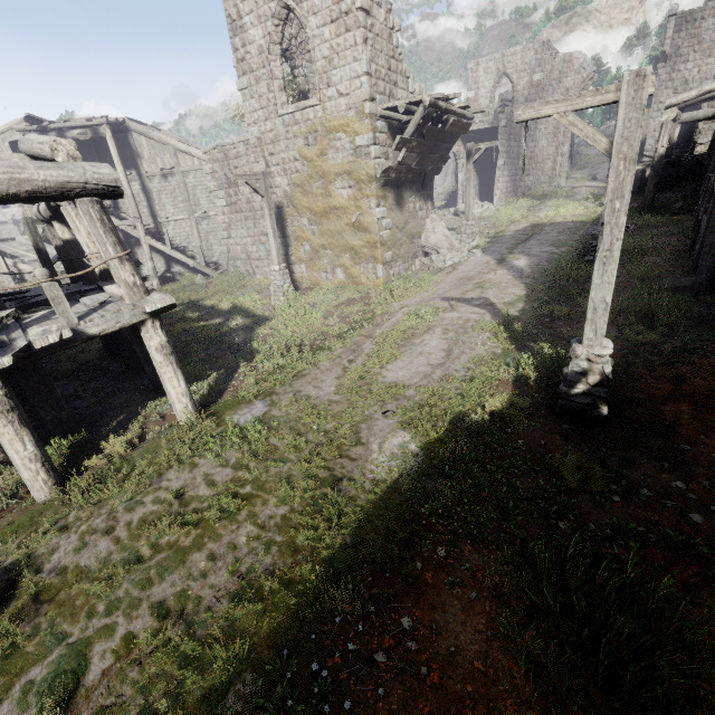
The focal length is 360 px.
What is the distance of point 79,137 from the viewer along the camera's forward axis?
2108 cm

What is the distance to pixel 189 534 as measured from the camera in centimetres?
477

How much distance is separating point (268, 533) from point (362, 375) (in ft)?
13.9

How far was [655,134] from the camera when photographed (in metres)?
25.6

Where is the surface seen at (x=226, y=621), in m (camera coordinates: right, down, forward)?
(-1.36, 2.74, 3.70)

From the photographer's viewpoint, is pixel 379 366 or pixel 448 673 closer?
pixel 448 673

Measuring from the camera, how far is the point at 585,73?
2645 centimetres

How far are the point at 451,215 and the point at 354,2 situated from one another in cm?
1851

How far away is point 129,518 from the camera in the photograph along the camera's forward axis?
5.15 m

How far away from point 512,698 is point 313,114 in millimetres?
16181

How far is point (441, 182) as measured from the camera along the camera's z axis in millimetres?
59906

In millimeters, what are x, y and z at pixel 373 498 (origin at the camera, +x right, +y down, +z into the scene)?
(226, 1969, 4980)

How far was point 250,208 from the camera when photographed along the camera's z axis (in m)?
18.6

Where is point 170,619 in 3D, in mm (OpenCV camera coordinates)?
(-1969, 2757, 3762)

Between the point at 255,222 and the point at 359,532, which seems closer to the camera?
the point at 359,532

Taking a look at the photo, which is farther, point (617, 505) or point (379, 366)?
point (379, 366)

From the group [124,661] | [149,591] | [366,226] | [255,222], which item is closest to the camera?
[124,661]

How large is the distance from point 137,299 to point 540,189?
3410 centimetres

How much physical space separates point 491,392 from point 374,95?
11.6 meters

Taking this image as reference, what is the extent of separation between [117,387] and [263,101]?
12.3 m

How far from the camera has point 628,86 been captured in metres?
4.34

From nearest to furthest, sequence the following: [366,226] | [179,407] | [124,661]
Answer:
1. [124,661]
2. [179,407]
3. [366,226]

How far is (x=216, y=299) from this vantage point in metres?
18.1
